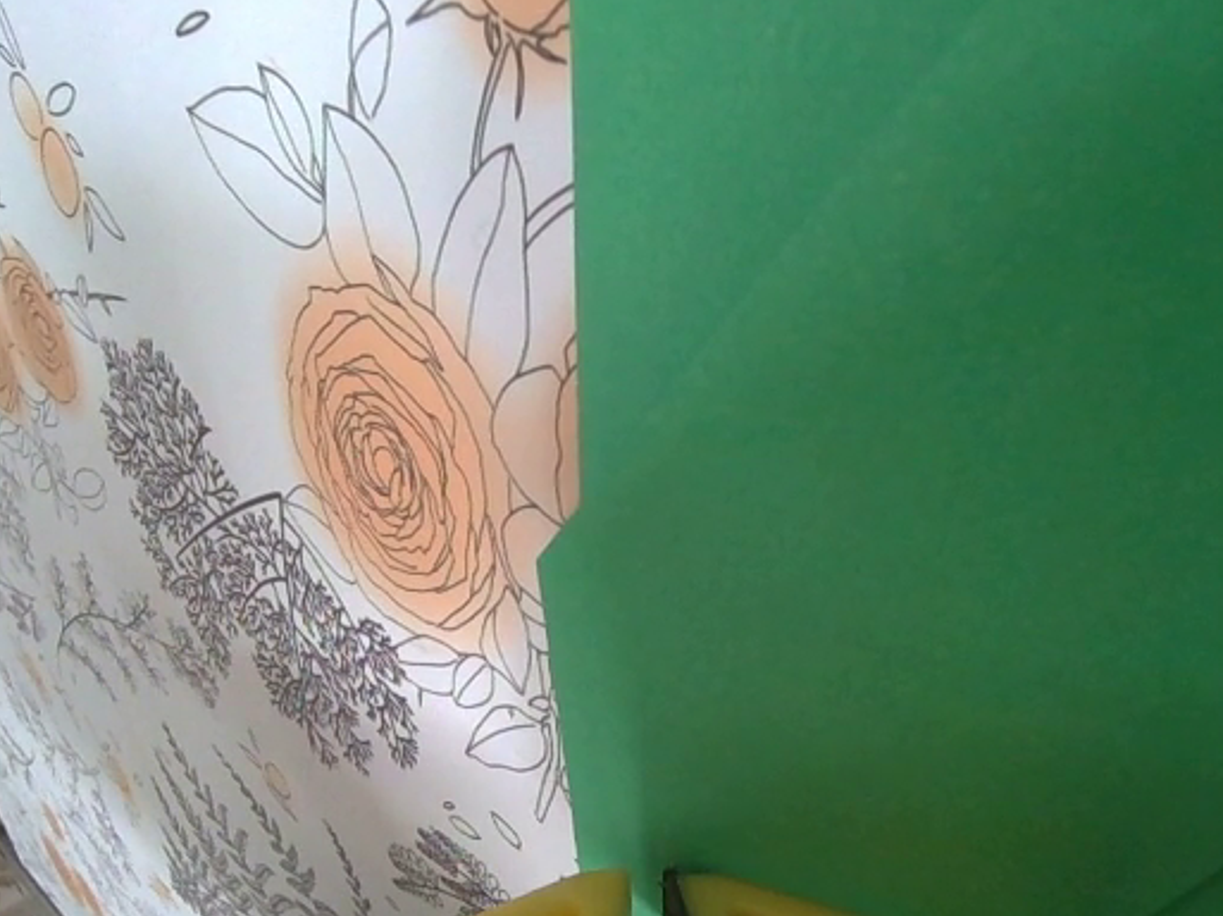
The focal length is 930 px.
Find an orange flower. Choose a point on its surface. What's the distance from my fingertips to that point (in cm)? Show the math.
Where the fingertips would meet: pixel (664, 907), depth ≈ 9.3 cm
Orange flower: pixel (389, 404), depth ≈ 9.6 cm
Forward = object depth - fingertip depth = 9.6 - 9.3 = 0.3 cm
Right of the fingertips ≈ -2.8 cm
Down from the fingertips ≈ -5.1 cm
Total distance = sqrt(forward^2 + right^2 + down^2) = sqrt(0.3^2 + (-2.8)^2 + (-5.1)^2) = 5.8 cm
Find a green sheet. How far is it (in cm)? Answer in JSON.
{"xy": [976, 602], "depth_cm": 5.7}
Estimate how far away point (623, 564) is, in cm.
7.9
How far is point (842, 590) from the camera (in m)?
0.064
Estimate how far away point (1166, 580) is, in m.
0.049
